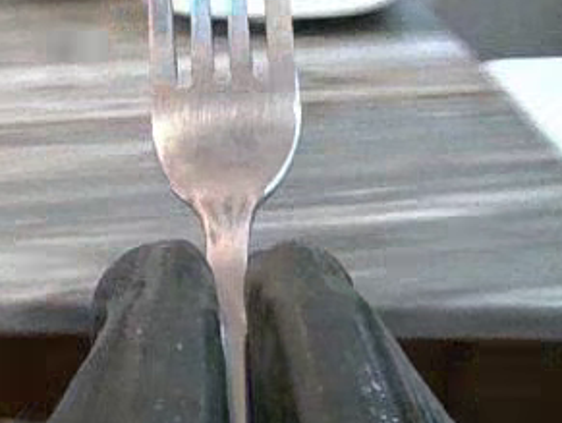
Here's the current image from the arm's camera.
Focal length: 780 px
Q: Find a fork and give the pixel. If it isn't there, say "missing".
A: x=221, y=111
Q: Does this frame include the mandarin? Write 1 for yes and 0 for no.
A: 0
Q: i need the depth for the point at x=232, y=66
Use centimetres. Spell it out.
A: thirteen centimetres
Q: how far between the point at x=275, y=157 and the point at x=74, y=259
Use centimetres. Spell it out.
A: twenty-two centimetres
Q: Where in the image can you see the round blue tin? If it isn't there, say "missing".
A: missing
